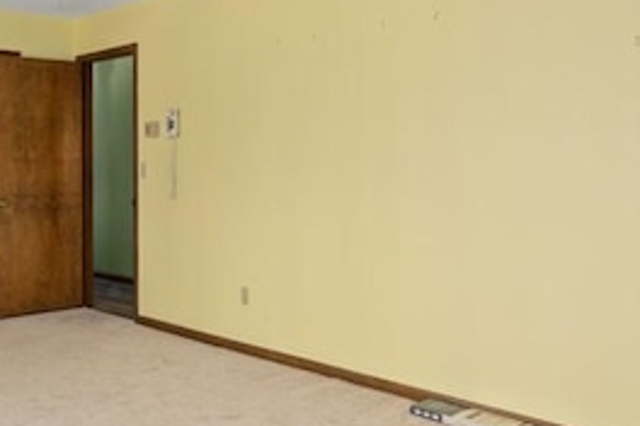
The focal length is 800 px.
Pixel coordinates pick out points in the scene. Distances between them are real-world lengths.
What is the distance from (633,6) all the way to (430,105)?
3.41ft

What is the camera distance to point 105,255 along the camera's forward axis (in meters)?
7.80

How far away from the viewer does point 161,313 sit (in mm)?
5729

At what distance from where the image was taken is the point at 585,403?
11.8 ft

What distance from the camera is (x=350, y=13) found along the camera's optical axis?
434 centimetres

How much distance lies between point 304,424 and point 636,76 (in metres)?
2.06

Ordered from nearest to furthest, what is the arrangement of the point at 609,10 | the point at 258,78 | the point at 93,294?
the point at 609,10
the point at 258,78
the point at 93,294

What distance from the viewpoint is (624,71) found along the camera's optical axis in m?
3.37

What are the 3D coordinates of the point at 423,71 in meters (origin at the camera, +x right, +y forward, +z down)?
(0.50, 4.04, -0.72)

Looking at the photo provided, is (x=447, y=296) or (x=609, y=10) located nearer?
(x=609, y=10)

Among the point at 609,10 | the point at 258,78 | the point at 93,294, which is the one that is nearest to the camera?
the point at 609,10

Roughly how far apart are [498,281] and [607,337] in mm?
522

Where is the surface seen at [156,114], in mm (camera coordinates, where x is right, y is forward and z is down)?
(-1194, 5657, -714)

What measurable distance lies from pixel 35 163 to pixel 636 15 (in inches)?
175

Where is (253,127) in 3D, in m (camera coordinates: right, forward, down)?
(-0.43, 4.95, -0.54)

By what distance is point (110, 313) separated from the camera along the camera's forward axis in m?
6.17

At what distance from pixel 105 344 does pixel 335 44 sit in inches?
96.2

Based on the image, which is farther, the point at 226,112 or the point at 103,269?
the point at 103,269

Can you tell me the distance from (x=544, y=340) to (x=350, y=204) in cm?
124

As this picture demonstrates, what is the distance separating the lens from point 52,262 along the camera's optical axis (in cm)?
617

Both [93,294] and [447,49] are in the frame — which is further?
[93,294]

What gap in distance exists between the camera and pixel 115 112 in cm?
767

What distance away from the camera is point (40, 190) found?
6085mm
